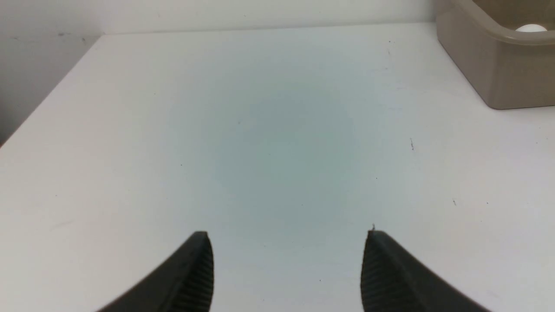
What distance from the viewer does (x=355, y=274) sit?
0.255m

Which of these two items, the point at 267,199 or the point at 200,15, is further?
the point at 200,15

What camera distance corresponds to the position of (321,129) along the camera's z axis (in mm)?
373

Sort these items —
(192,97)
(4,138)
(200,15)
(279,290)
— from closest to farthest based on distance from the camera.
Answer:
1. (279,290)
2. (192,97)
3. (200,15)
4. (4,138)

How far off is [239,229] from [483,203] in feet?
0.605

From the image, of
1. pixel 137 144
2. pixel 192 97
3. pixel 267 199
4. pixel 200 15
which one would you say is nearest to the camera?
pixel 267 199

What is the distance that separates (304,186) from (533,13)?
15.55 inches

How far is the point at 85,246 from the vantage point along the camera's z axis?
11.06 inches

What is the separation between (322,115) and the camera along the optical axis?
391 millimetres

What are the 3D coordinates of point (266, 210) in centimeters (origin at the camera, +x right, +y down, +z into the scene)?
(-1.0, 3.8, 29.9)

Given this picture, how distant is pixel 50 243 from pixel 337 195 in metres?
0.214

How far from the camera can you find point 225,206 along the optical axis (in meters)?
0.304

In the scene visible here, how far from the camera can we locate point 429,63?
46.0cm

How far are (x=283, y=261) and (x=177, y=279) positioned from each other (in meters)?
0.185

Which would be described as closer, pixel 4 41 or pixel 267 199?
pixel 267 199

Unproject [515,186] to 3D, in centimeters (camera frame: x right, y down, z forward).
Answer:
(18.5, 2.0, 30.8)

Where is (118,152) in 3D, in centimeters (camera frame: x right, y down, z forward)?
(-14.7, -0.8, 35.9)

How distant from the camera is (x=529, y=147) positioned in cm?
34.2

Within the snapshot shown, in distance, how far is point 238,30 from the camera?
0.548m

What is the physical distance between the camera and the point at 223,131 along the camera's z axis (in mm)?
378

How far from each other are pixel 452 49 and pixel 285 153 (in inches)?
9.89

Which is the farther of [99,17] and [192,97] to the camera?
[99,17]

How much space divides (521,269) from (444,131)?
0.146m
